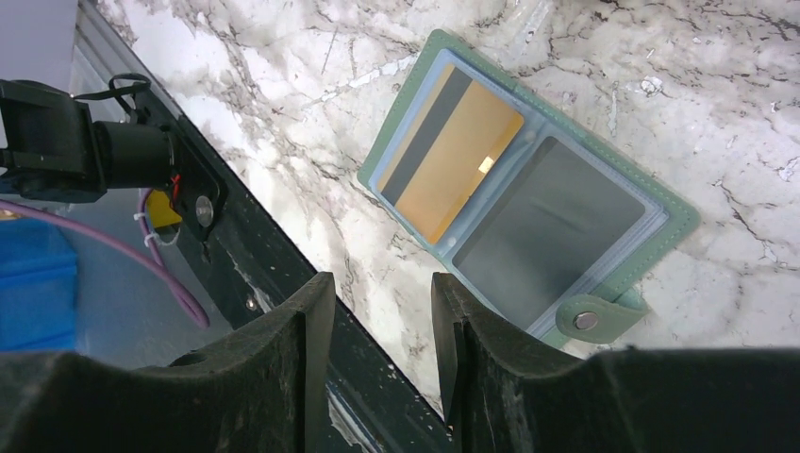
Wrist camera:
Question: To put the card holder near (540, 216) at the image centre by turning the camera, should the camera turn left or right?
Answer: right

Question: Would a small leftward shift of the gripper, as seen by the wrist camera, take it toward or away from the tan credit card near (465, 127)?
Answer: away from

